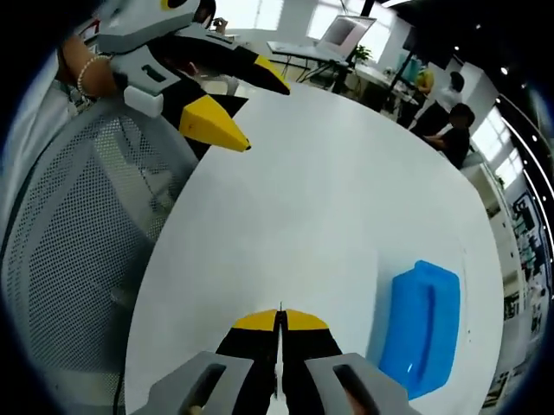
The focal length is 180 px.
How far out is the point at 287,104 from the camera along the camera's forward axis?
0.370 metres

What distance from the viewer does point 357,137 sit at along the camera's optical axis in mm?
355

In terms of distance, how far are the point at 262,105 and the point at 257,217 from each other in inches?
11.25

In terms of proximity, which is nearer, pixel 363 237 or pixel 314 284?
pixel 314 284

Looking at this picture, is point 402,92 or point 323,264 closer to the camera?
point 323,264

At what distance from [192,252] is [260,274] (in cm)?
7.6

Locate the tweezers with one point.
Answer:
(279, 309)

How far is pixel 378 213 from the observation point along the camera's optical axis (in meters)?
0.254

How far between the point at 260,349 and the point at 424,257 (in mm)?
308

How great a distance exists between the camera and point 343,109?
1.401 ft

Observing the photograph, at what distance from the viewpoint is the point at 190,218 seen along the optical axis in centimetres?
19.5

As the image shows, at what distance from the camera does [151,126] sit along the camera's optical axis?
0.163 meters

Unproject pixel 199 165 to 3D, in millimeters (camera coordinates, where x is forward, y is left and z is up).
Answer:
(234, 113, 80)

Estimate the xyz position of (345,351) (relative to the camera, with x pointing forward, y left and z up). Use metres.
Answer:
(0.154, -0.073, -0.141)

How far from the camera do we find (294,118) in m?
0.338

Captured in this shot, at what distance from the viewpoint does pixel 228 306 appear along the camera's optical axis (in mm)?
160

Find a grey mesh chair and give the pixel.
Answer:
[79, 243]

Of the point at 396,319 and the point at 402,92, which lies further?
the point at 402,92

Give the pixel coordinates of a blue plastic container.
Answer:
[420, 328]

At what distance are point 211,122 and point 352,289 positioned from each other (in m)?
0.210
